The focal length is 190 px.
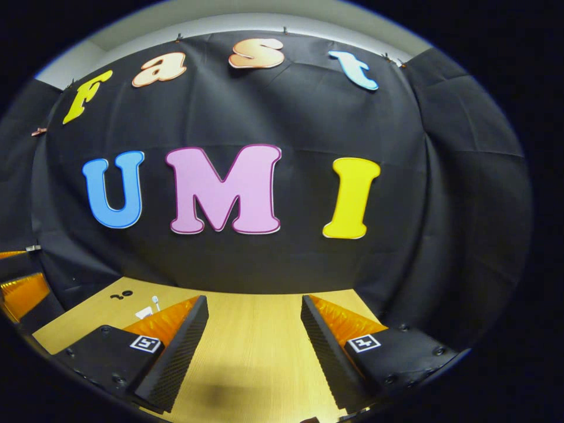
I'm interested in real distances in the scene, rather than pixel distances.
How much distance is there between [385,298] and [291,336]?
54.8cm

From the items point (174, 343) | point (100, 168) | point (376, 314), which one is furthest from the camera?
point (376, 314)

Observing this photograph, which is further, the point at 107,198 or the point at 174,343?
the point at 107,198

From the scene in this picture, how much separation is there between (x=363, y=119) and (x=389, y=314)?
0.931 meters

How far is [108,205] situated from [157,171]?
265mm

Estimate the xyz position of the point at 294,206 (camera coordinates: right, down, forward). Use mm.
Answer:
(37, -17, 578)

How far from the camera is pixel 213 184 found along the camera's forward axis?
1.725ft

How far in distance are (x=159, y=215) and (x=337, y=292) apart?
2.451 feet

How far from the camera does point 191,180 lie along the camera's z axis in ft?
1.683

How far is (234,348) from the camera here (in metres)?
0.378

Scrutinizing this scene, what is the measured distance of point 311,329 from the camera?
10.8cm

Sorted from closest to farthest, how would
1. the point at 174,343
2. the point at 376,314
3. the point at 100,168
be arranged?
the point at 174,343 < the point at 100,168 < the point at 376,314

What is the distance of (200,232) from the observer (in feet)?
1.827

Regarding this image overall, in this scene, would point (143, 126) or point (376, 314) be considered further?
point (376, 314)

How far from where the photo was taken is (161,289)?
0.622 metres

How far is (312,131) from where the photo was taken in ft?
1.761

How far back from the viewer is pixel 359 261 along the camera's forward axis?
658mm

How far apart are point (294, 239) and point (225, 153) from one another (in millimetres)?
372

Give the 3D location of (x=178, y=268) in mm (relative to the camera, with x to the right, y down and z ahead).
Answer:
(-385, 245, 606)

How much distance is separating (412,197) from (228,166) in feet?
2.249

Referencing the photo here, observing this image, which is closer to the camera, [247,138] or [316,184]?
[247,138]

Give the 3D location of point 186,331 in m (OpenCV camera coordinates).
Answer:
(-0.051, 0.078, 0.077)

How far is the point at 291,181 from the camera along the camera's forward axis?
1.839 ft
